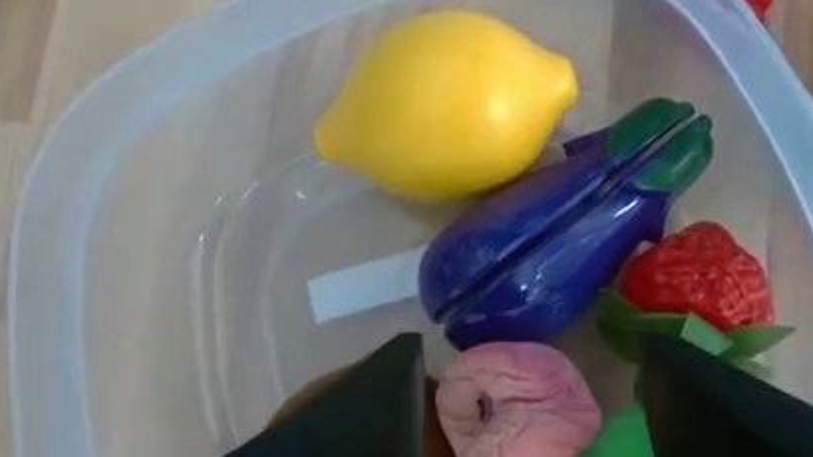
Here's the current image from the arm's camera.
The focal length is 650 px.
gripper aperture needed for the lemon? Answer in cm. Digits only. 4.6
Give me the depth of the lemon. Answer in cm. Digits only. 13.6
